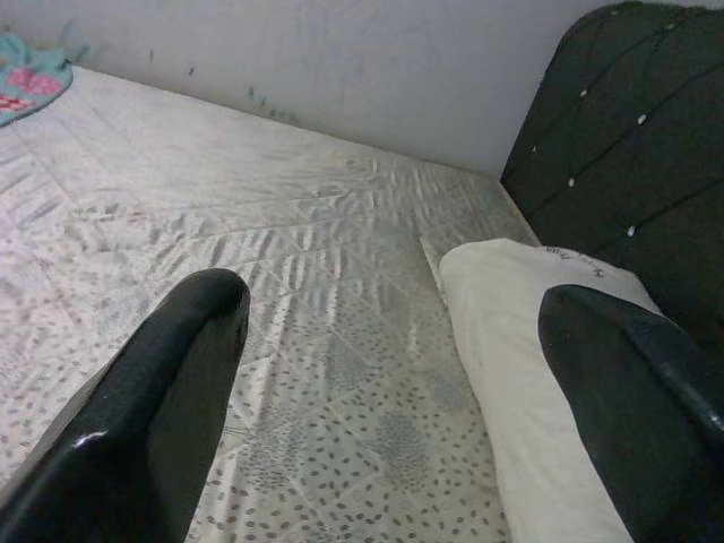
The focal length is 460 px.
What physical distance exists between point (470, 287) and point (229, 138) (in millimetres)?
801

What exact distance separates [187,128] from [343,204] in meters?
0.487

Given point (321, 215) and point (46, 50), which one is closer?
point (321, 215)

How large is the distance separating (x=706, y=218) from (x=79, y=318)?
0.907 m

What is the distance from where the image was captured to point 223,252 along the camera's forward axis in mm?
774

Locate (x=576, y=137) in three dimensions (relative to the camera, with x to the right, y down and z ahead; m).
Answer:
(0.510, -0.327, 1.116)

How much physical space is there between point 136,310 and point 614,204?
2.913 ft

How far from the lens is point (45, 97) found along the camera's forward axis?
1104 mm

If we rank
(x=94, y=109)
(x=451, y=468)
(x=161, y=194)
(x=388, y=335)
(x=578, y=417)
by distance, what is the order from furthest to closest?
1. (x=94, y=109)
2. (x=161, y=194)
3. (x=388, y=335)
4. (x=451, y=468)
5. (x=578, y=417)

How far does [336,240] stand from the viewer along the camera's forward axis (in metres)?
0.913

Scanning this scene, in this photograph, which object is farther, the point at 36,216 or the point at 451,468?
the point at 36,216

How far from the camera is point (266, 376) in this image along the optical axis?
0.575m

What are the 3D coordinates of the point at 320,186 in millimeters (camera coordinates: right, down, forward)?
(-113, -207, 1115)

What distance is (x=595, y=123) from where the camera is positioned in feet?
3.439

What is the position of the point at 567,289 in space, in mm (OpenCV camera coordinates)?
(43, 4, 98)

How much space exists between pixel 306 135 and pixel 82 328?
98.6 centimetres

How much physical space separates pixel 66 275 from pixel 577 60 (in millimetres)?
1247

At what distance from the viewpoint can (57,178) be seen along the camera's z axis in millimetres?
830

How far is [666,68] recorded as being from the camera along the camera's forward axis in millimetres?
871

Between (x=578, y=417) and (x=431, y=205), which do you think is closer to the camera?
(x=578, y=417)

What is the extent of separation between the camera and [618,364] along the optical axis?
75 millimetres

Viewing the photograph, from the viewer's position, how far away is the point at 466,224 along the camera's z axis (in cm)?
115.6

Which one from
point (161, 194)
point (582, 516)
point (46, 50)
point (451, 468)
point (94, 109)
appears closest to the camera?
point (582, 516)
